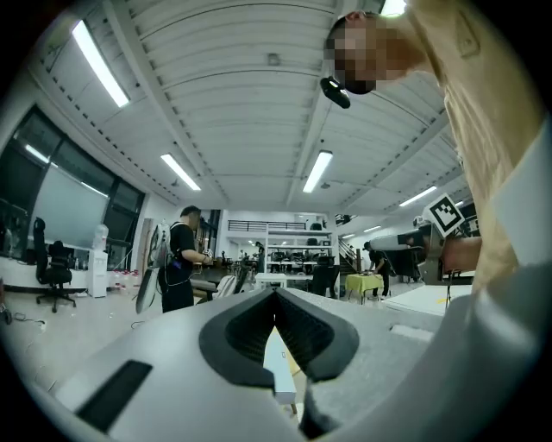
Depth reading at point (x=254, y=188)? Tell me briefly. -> Somewhere near 3.54 m.
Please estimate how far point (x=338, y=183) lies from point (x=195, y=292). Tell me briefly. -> approx 4.64 m
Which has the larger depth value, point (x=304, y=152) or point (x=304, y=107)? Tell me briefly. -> Point (x=304, y=152).
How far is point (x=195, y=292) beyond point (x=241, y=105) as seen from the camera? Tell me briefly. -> Point (x=195, y=292) is 1.52 m farther back.
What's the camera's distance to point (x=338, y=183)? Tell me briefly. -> I'd say 3.00 m.
